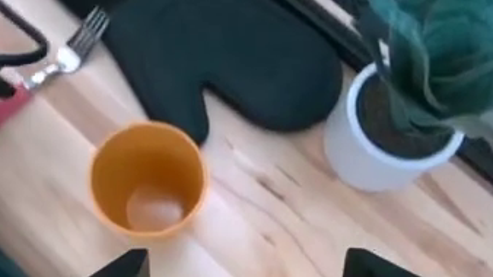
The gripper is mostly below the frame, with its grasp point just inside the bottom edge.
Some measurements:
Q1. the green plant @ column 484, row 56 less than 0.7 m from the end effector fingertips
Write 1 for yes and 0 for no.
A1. 1

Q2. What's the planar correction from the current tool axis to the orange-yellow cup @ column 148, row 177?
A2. left: 0.057 m and down: 0.076 m

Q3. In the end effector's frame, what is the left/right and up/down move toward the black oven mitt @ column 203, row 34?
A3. left: 0.010 m and up: 0.036 m

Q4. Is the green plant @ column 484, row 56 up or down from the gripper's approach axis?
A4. up

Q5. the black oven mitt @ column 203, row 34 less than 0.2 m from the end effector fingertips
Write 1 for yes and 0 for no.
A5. 0

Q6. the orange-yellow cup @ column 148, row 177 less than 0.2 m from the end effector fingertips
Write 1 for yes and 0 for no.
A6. 0

